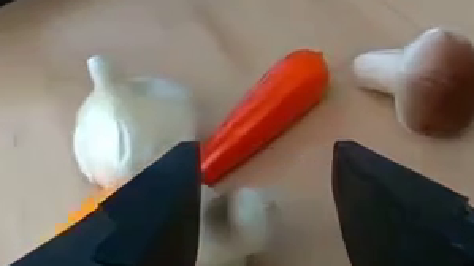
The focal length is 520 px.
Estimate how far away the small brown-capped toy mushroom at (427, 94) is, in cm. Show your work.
Physical size: about 2.5 cm
Opposite edges: (410, 45), (443, 135)
Size in the image = sqrt((443 - 410)^2 + (135 - 45)^2) = 96 px
Distance = focal length * physical size / size in the image = 520 * 2.5 / 96 = 13.5 cm
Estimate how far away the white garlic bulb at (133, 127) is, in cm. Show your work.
Physical size: about 3.3 cm
Opposite edges: (76, 116), (193, 140)
Size in the image = sqrt((193 - 76)^2 + (140 - 116)^2) = 119 px
Distance = focal length * physical size / size in the image = 520 * 3.3 / 119 = 14.4 cm
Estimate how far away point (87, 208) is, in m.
0.129
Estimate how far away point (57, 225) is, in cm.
14.3
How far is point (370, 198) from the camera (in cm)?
8.7
